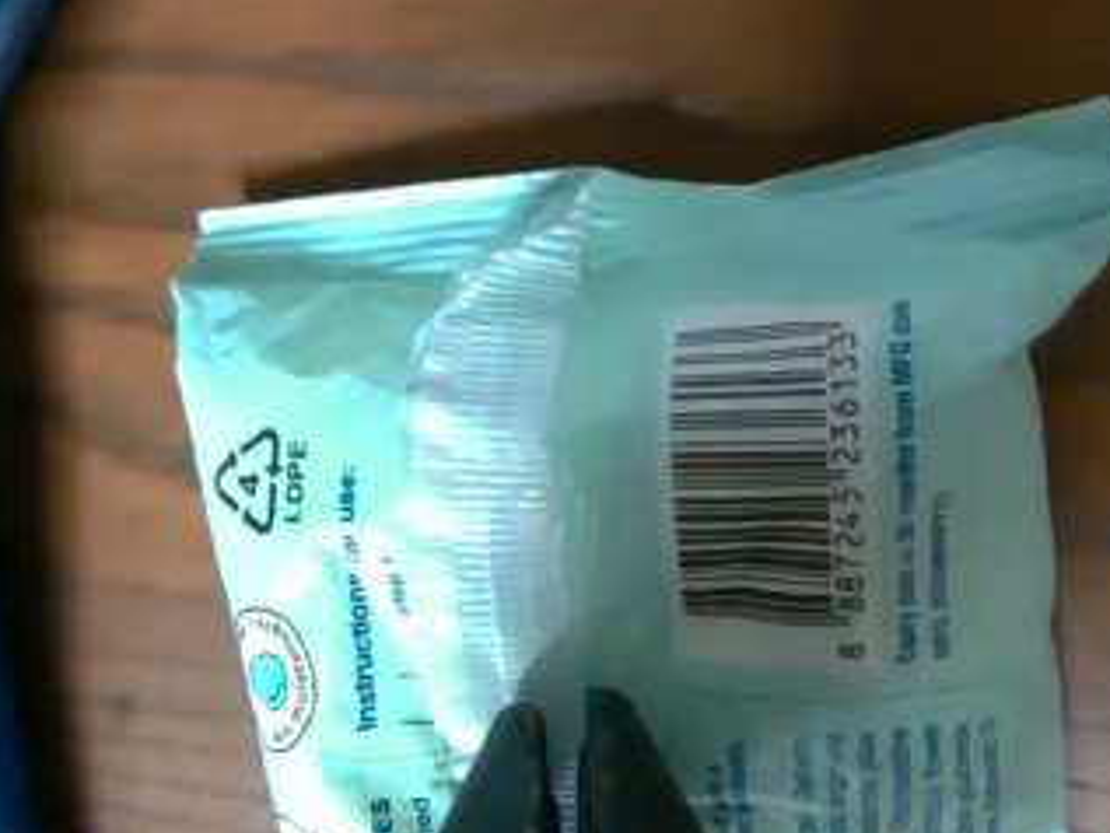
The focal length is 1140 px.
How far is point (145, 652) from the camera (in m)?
0.138
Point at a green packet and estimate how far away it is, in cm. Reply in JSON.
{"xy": [621, 435], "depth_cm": 10.6}
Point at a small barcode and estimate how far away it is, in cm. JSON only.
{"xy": [761, 470], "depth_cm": 10.3}
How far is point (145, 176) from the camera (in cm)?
12.7
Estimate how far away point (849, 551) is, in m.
0.103
